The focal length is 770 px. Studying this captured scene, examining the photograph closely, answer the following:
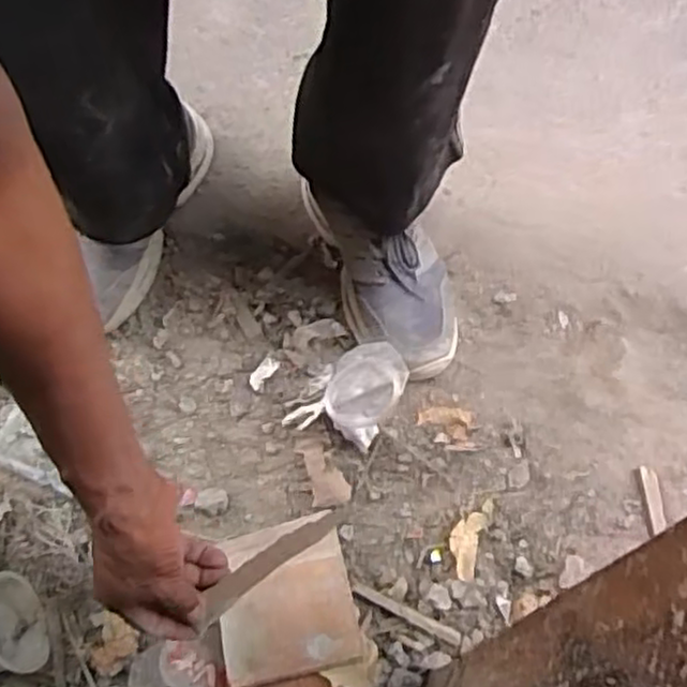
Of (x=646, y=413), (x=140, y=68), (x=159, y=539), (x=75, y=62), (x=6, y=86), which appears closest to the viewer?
(x=6, y=86)

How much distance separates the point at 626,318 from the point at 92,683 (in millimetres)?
655

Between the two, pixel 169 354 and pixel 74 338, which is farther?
pixel 169 354

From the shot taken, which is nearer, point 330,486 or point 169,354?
point 330,486

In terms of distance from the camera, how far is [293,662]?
61.1cm

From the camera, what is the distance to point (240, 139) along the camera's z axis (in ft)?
2.969

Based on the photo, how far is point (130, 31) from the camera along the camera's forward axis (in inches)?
24.20

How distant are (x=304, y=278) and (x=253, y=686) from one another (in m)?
0.428

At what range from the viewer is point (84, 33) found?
22.39 inches

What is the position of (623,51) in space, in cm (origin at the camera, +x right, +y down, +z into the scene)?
(33.9, -35.5, 101.2)

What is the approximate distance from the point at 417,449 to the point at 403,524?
0.074 m

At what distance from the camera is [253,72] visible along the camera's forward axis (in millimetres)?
942

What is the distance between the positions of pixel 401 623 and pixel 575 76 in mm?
685

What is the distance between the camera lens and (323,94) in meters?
0.658

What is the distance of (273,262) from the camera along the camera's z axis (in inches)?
33.97

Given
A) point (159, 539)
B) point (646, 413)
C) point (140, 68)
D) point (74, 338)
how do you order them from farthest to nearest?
point (646, 413), point (140, 68), point (159, 539), point (74, 338)

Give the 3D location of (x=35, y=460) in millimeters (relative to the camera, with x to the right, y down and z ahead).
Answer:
(-310, 118, 748)

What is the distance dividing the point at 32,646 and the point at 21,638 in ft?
0.041

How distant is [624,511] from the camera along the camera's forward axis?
752mm

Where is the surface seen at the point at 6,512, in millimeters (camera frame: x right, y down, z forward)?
(-321, 162, 703)

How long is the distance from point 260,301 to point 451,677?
44.2 centimetres

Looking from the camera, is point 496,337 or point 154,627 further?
point 496,337

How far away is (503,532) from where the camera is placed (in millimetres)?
730
